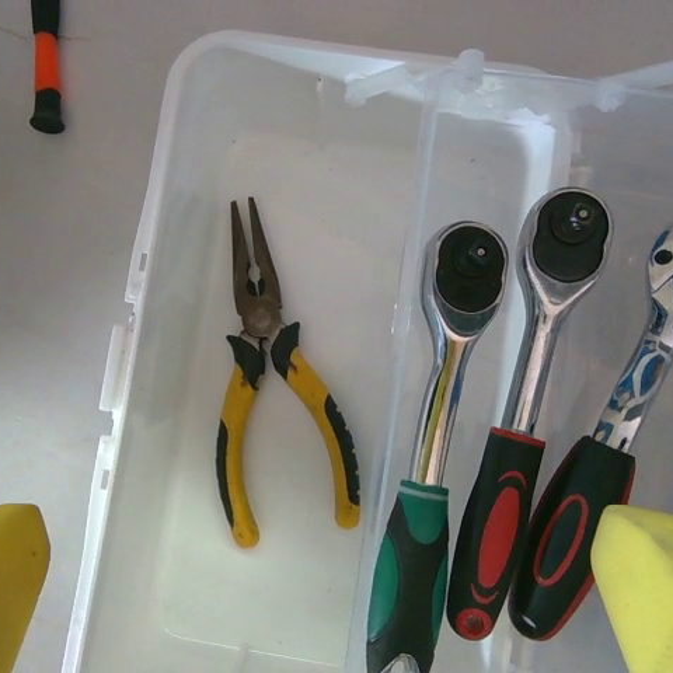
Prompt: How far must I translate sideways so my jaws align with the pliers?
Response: 29 millimetres to the left

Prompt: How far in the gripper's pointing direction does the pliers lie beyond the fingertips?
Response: approx. 174 millimetres

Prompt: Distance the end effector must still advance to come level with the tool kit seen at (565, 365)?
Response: approx. 159 millimetres

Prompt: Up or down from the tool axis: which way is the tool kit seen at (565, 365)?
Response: down

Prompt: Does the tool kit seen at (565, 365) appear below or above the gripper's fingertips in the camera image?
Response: above

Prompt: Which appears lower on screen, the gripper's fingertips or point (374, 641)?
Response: point (374, 641)

